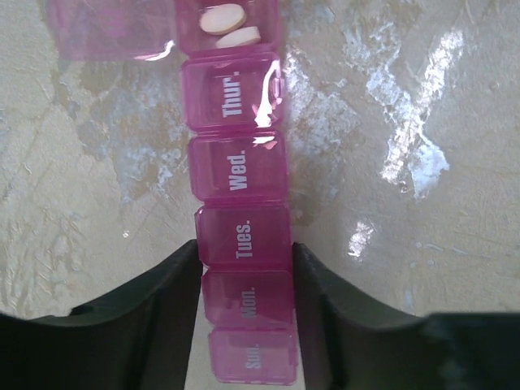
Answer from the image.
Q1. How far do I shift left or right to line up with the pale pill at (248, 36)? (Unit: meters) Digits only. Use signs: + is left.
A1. -0.002

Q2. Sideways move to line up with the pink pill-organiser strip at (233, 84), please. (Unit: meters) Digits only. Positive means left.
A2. 0.003

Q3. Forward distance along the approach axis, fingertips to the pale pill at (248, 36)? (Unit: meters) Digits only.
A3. 0.049

